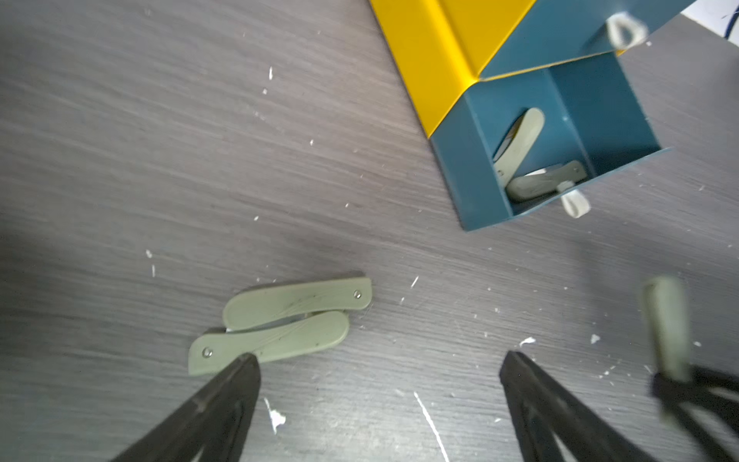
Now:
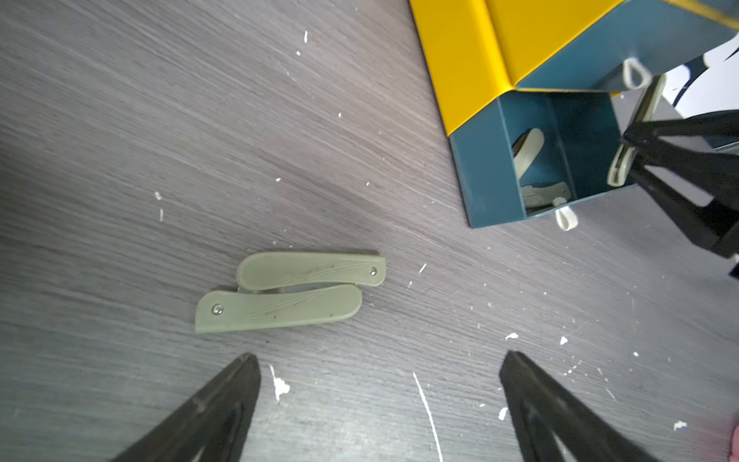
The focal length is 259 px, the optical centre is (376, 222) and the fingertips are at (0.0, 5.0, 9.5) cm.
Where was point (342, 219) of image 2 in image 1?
[323, 245]
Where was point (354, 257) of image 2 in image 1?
[336, 282]
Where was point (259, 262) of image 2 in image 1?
[243, 301]
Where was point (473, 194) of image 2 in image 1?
[461, 195]
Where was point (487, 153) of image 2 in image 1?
[464, 152]
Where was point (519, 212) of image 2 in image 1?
[504, 212]
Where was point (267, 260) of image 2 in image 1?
[250, 298]
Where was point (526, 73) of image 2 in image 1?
[486, 62]
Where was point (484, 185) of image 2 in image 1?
[468, 186]
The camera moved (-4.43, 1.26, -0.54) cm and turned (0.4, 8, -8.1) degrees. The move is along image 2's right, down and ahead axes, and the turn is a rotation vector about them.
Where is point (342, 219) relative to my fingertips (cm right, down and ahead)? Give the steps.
In image 1: (323, 245)
Lens distortion: small
Corrected for the turn = (323, 245) rotated by (-0.4, -8, 8.1) degrees = (281, 237)
Shift in x = 281 − 342 = -61 px
Pixels from centre = 281 − 376 = -95 px
Depth = (focal length × move right − pixels from centre × move ahead) / shift = (259 × (-4.43) − (-95) × (-0.54)) / (-61) = (-1147.37 − 51.3) / (-61) = -1198.67 / (-61) = 19.7 cm
Right of the camera = (x − centre x) × depth / focal length = (342 − 376) × 19.7 / 259 = -2.6 cm
Down from the camera = (y − centre y) × depth / focal length = (219 − 222) × 19.7 / 259 = -0.2 cm
Offset = (right, down, depth) − fingertips = (-2.6, -0.2, 19.7) − (0.0, 5.0, 9.5) = (-2.6, -5.2, 10.2) cm
Between the fingers? no
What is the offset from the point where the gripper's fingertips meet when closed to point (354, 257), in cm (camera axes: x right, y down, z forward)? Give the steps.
In image 1: (336, 282)
Lens distortion: small
Corrected for the turn = (336, 282) rotated by (-0.4, -8, 8.1) degrees = (289, 277)
Shift in x = 289 − 354 = -65 px
Pixels from centre = 289 − 376 = -87 px
Depth = (focal length × move right − pixels from centre × move ahead) / shift = (259 × (-4.43) − (-87) × (-0.54)) / (-65) = (-1147.37 − 46.98) / (-65) = -1194.35 / (-65) = 18.4 cm
Right of the camera ≈ -1.6 cm
Down from the camera ≈ 2.3 cm
Offset = (right, down, depth) − fingertips = (-1.6, 2.3, 18.4) − (0.0, 5.0, 9.5) = (-1.6, -2.7, 8.9) cm
Between the fingers? no
